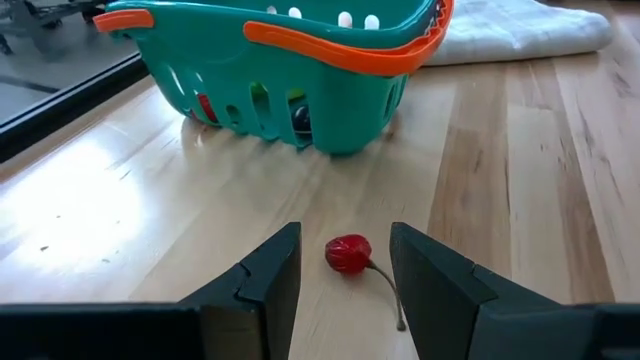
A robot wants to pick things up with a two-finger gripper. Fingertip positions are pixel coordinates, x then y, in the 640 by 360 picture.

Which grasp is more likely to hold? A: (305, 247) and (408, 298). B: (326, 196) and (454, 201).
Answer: A

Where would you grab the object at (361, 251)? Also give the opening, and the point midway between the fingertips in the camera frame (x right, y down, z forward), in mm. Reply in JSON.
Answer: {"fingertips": [[353, 299], [358, 231]], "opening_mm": 40, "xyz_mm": [18, 41, 167]}

